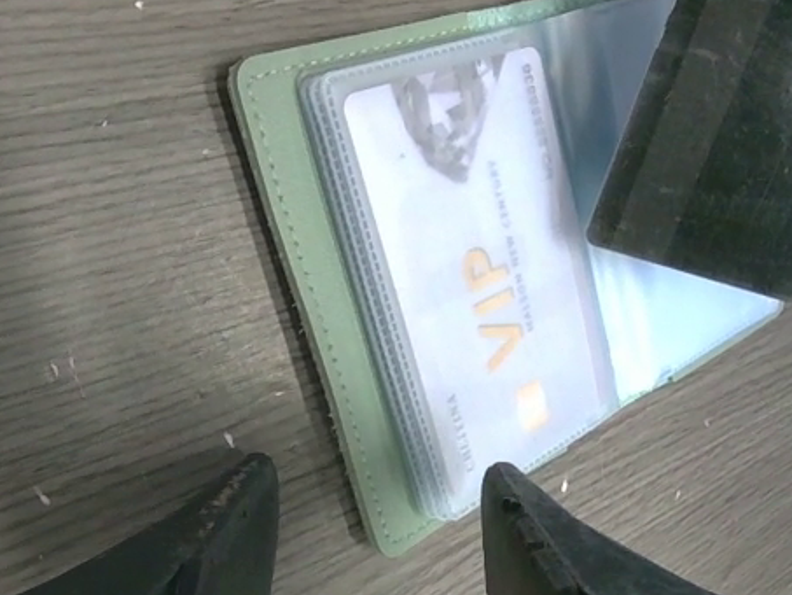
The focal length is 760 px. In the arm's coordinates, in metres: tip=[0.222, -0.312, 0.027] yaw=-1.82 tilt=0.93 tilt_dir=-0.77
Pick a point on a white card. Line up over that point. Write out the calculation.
White card: pixel (451, 133)
Spot straight below the gripper: (348, 465)
Offset right in the image ~ 0.019 m
Offset up in the image ~ 0.068 m
Image right, in the arm's axes = (cos(yaw), sin(yaw)) = (cos(-1.82), sin(-1.82)) = (-0.247, -0.969)
Image up, in the arm's axes = (-sin(yaw), cos(yaw)) = (0.969, -0.247)
Move = offset right * image right + offset up * image up = 0.019 * (-0.247, -0.969) + 0.068 * (0.969, -0.247) = (0.061, -0.035) m
Target = tip + move = (0.222, -0.312) + (0.061, -0.035) = (0.283, -0.347) m
Length of the move = sqrt(0.061**2 + (-0.035)**2) = 0.070 m
Lined up before moving (within 0.02 m)? 0.070 >= 0.02, so no
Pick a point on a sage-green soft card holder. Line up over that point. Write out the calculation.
Sage-green soft card holder: pixel (266, 74)
Spot straight below the gripper: (348, 465)
Offset right in the image ~ -0.019 m
Offset up in the image ~ 0.075 m
Image right, in the arm's axes = (cos(yaw), sin(yaw)) = (cos(-1.82), sin(-1.82)) = (-0.247, -0.969)
Image up, in the arm's axes = (-sin(yaw), cos(yaw)) = (0.969, -0.247)
Move = offset right * image right + offset up * image up = -0.019 * (-0.247, -0.969) + 0.075 * (0.969, -0.247) = (0.077, 0.000) m
Target = tip + move = (0.222, -0.312) + (0.077, 0.000) = (0.299, -0.312) m
Length of the move = sqrt(0.077**2 + 0.000**2) = 0.077 m
Lined up before moving (within 0.02 m)? 0.077 >= 0.02, so no
